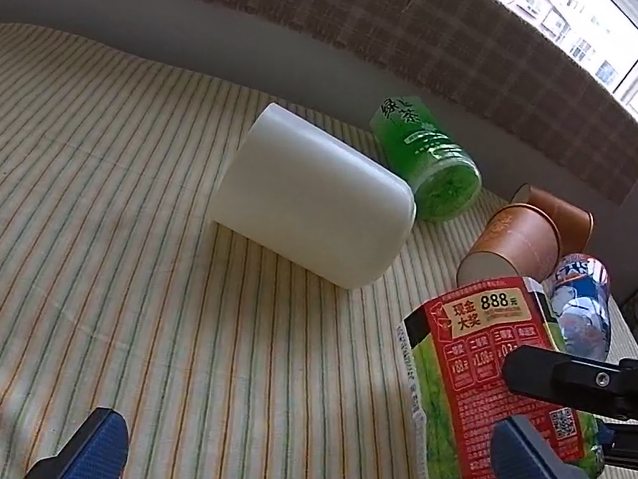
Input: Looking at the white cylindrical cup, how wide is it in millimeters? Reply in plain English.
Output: Around 94 mm across.
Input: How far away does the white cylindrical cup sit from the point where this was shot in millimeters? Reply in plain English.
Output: About 210 mm.
